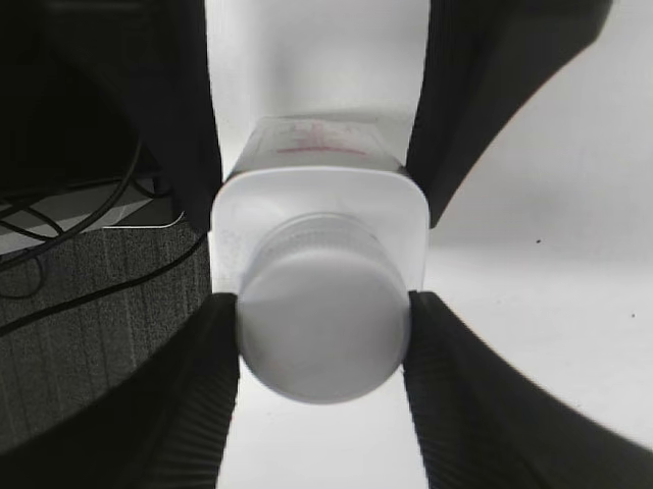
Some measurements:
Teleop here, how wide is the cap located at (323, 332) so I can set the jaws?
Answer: 3.8 centimetres
